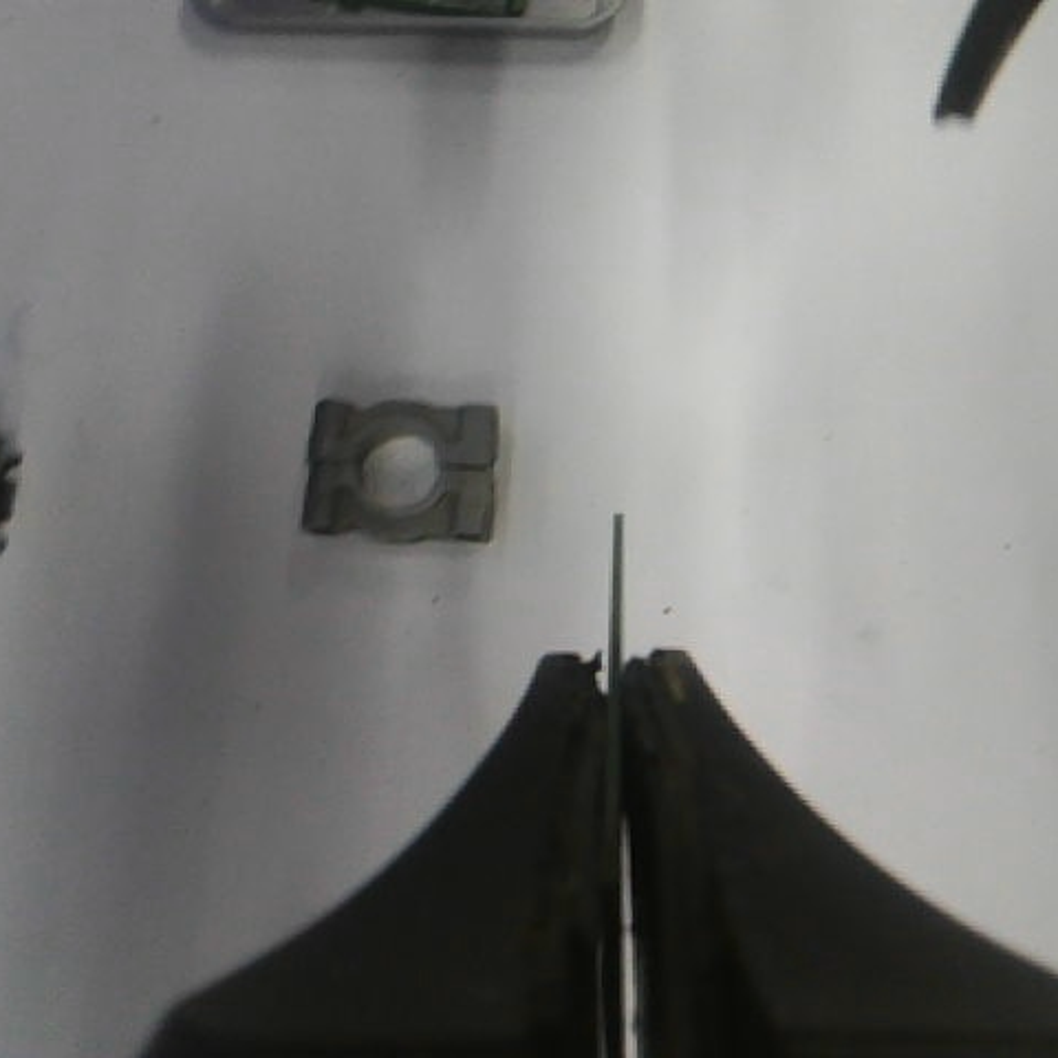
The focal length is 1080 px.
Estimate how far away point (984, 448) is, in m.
0.32
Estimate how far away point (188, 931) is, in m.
0.28
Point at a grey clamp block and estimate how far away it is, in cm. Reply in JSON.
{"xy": [340, 501], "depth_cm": 30.3}
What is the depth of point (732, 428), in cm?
32.1
